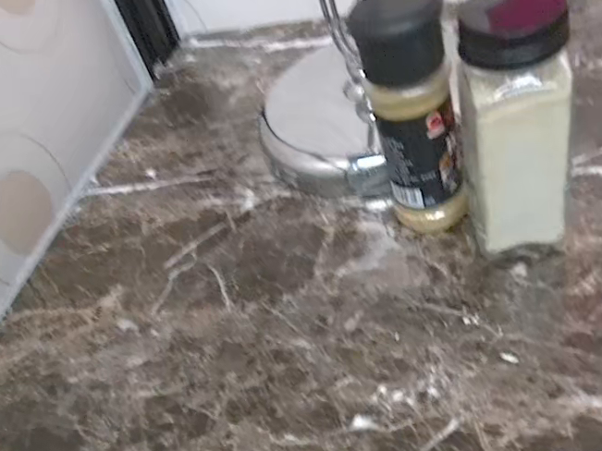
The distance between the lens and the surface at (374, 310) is 29.8 cm.
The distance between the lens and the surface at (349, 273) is 32.1 cm.
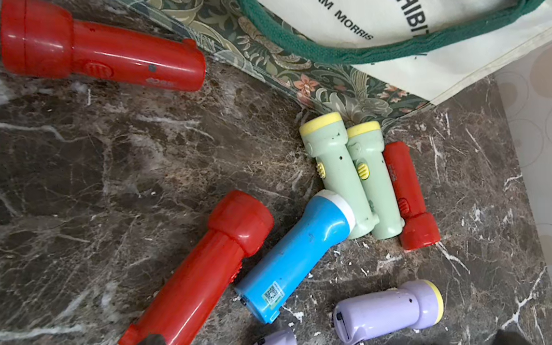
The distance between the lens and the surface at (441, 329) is 37.7 cm.
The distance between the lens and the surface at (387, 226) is 33.5 cm.
